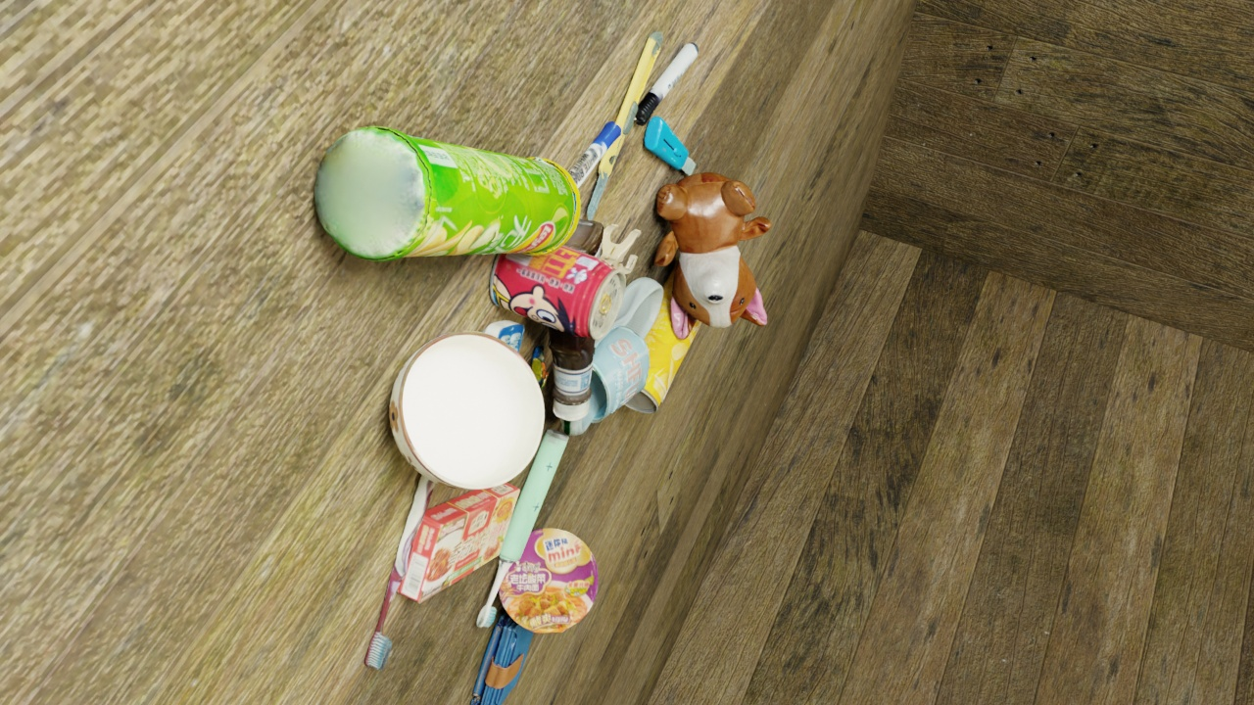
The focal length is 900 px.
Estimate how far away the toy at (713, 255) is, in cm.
107.2
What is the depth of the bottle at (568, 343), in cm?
83.6
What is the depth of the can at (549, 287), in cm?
72.9
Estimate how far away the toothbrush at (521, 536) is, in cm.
96.1
